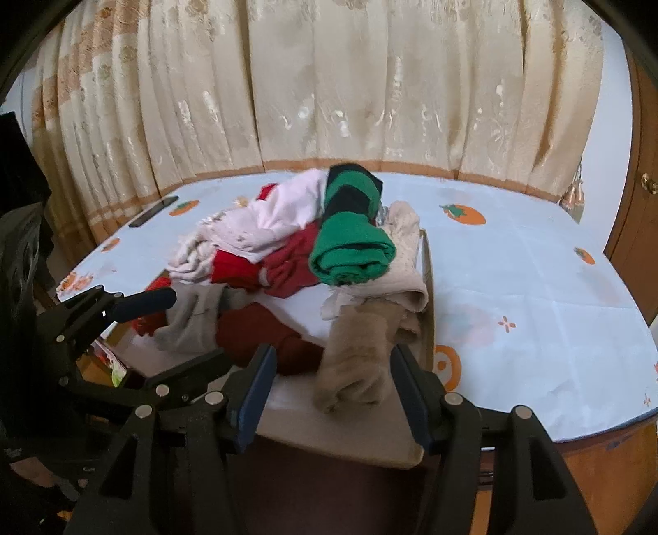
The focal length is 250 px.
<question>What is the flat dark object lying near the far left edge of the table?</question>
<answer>A smartphone</answer>
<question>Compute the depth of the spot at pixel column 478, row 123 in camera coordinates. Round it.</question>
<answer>16 inches</answer>
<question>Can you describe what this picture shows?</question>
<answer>Two black gripper jaws reach toward a shallow box of rolled and loose socks or similar cloth items on a table with a pale, fruit-patterned cover, in front of beige curtains.</answer>
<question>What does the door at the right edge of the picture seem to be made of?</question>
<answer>It seems to be made of brown wood.</answer>
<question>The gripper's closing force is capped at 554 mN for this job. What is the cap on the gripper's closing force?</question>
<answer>554 mN</answer>
